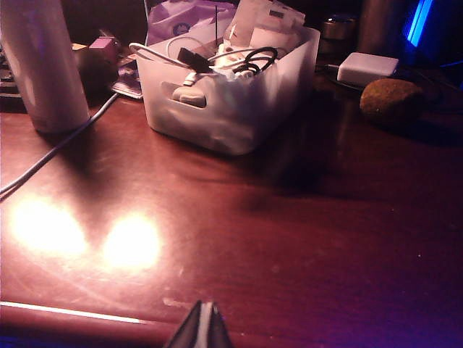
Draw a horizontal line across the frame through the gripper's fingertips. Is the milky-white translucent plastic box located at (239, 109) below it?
no
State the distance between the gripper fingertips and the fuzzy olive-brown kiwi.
roughly 35.6 cm
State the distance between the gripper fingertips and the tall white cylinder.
roughly 35.0 cm
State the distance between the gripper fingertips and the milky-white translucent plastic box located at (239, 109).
roughly 25.1 cm
